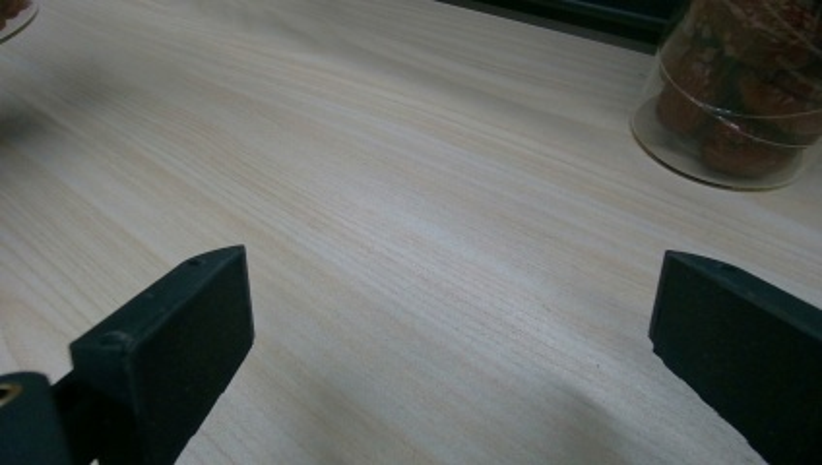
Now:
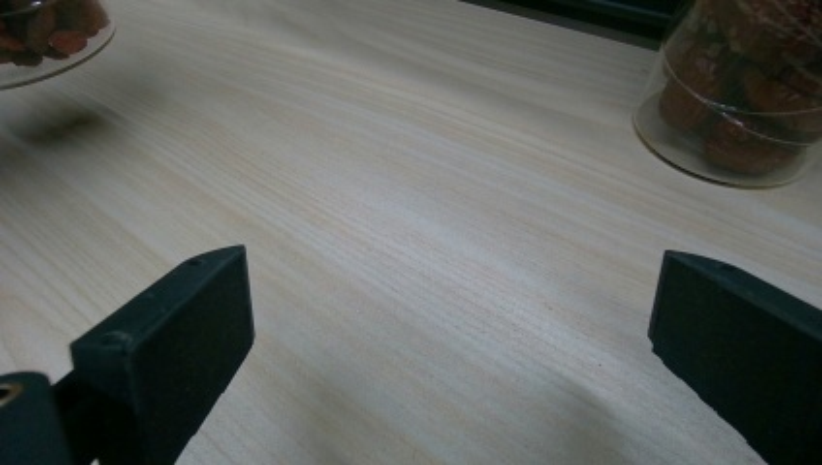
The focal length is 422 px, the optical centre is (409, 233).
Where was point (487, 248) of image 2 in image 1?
[486, 251]
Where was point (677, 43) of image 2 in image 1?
[673, 48]
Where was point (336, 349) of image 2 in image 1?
[336, 351]
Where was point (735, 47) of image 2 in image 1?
[730, 51]
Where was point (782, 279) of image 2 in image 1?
[778, 281]
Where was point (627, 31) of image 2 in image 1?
[624, 36]
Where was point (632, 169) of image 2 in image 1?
[630, 172]
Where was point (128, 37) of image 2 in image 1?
[131, 43]
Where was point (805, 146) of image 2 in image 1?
[801, 148]
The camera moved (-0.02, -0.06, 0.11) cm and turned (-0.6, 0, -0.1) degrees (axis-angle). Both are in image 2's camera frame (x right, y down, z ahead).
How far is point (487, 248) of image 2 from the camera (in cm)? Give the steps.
In image 1: (486, 251)
Lens distortion: small
With the camera's turn undone = (486, 251) rotated by (0.6, 0, 0.1) degrees = (486, 247)
Shift in x = 486 - 487 = -1 px, too small to triangulate
Depth ≈ 13.9 cm
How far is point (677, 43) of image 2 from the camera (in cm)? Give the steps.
In image 1: (673, 48)
Lens distortion: small
With the camera's turn undone = (673, 48) rotated by (0.6, 0, 0.1) degrees = (675, 43)
Shift in x = 675 - 677 = -2 px, too small to triangulate
Depth ≈ 14.6 cm
